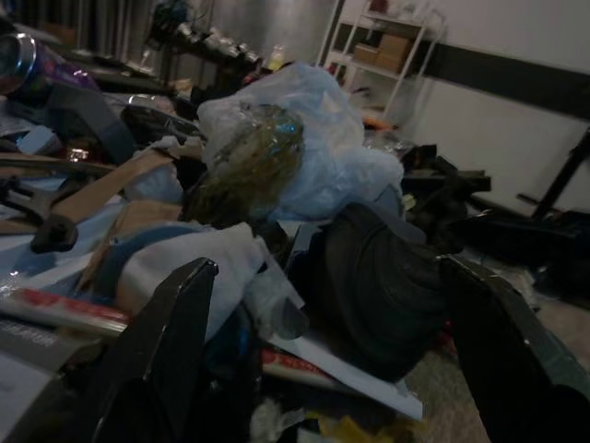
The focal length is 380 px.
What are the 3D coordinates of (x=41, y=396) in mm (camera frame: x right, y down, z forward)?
(-79, 53, 114)

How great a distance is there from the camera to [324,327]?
208 mm

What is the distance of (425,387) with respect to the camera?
22.3 centimetres

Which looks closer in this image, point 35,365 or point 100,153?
point 35,365

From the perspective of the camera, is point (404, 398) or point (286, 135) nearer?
point (404, 398)

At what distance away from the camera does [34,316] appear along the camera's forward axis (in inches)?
5.19

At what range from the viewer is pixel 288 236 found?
263mm

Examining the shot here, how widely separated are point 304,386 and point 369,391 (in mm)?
32

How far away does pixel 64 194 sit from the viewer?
25.8 centimetres

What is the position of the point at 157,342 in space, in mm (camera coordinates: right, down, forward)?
(-27, 23, 71)

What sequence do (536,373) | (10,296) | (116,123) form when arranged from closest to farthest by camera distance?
(536,373), (10,296), (116,123)

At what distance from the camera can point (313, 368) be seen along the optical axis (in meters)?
0.179

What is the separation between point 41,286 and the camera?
0.166 metres

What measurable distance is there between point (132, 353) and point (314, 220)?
23.0 cm

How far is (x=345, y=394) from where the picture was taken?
0.184m

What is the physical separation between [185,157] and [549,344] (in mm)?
275

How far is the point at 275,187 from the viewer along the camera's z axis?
0.270m

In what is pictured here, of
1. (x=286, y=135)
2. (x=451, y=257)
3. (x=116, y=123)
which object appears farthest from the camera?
(x=116, y=123)

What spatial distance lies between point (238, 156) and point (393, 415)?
0.588ft

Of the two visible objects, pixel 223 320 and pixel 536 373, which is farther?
pixel 223 320

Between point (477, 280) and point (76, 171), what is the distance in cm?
28.7

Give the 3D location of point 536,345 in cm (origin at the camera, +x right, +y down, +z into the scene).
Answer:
(4.5, 2.3, 7.0)

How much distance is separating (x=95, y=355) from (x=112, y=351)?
0.079 meters
